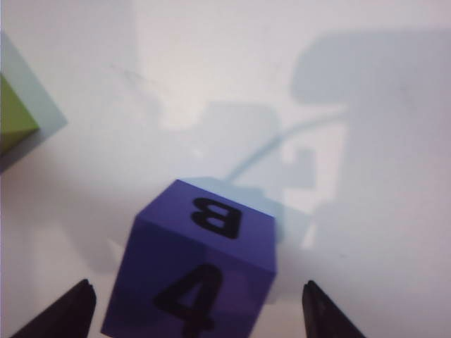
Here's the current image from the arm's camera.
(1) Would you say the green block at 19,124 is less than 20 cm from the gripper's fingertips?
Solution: Yes.
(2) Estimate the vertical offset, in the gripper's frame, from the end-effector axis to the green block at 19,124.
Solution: 2.2 cm up.
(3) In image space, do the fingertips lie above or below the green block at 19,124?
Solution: Below.
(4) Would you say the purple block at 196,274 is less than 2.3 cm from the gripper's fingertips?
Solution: Yes.
